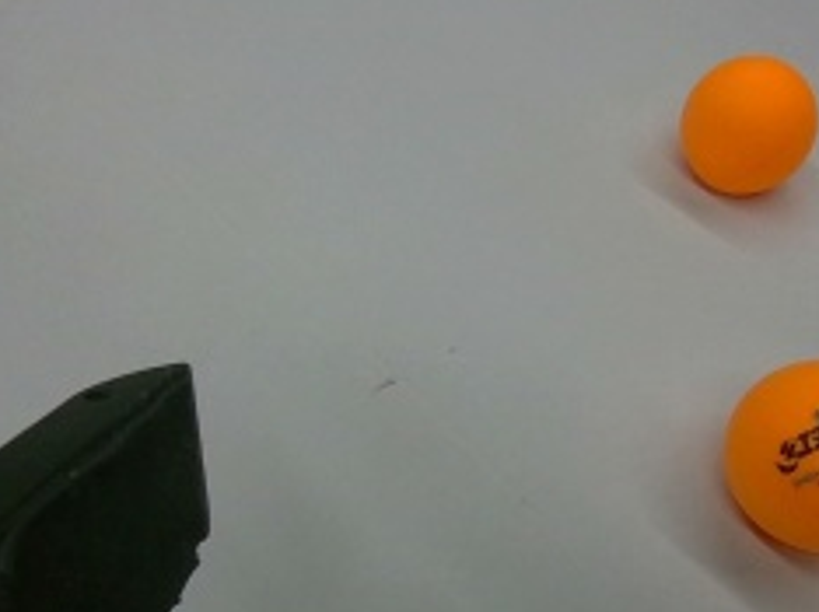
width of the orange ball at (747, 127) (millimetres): 38
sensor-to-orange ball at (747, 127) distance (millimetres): 215
